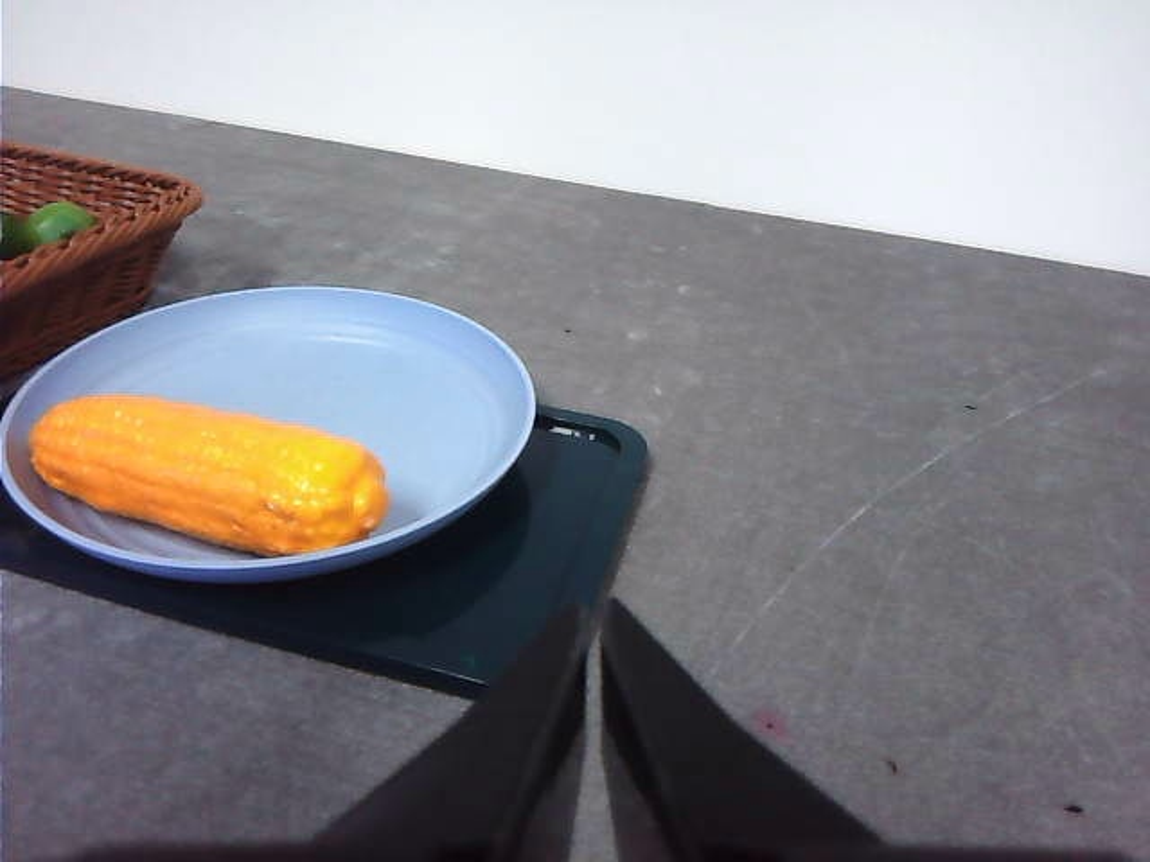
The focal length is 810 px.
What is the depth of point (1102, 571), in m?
0.334
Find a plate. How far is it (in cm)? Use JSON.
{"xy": [392, 372], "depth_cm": 38.9}
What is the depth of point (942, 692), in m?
0.272
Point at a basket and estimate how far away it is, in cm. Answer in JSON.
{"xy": [74, 286], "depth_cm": 37.4}
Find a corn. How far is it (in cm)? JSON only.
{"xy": [238, 480], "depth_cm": 26.2}
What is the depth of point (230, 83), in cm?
74.5
